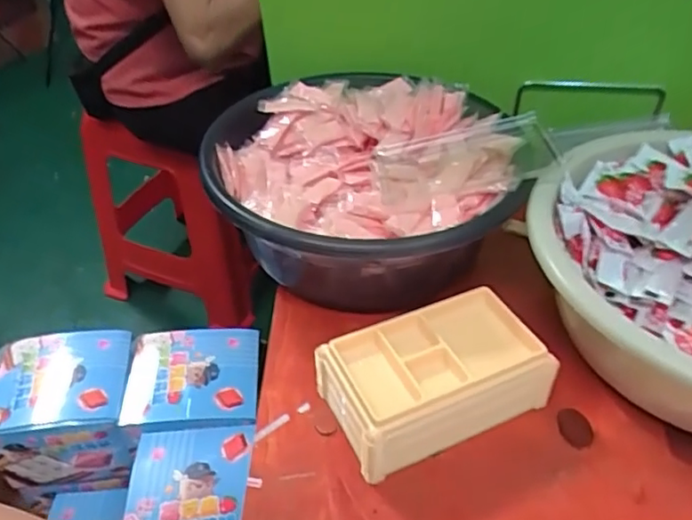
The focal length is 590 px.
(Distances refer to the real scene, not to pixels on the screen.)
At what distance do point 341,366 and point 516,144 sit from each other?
0.793 ft

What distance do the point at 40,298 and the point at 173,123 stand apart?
0.710 m

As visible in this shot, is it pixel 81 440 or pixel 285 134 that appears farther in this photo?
pixel 81 440

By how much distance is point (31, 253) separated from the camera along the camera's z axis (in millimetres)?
1431

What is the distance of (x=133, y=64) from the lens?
94.9 centimetres

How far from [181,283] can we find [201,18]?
2.239ft

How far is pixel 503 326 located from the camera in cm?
40.3

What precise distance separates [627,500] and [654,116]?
0.422 metres

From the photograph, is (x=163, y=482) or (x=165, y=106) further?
(x=165, y=106)

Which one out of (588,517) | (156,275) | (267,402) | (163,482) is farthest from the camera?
(156,275)

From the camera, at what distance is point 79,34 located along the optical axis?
943 mm

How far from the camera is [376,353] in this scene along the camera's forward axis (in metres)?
0.393

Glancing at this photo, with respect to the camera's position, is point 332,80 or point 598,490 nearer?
point 598,490

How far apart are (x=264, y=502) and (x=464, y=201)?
0.259m

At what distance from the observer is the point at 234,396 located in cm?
75.1

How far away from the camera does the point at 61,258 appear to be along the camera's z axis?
1416 mm

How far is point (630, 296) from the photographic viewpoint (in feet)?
1.376

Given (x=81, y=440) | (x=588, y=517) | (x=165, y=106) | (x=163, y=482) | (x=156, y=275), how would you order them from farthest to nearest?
1. (x=156, y=275)
2. (x=165, y=106)
3. (x=81, y=440)
4. (x=163, y=482)
5. (x=588, y=517)

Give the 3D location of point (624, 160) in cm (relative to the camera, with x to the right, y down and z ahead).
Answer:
(23.0, -8.2, 48.7)

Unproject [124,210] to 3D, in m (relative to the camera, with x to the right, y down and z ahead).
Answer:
(-0.574, -0.128, 1.527)

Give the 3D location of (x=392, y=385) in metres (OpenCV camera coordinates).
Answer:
(0.032, 0.085, 0.400)

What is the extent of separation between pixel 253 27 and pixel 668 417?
2.177 feet

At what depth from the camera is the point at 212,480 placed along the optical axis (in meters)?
0.653
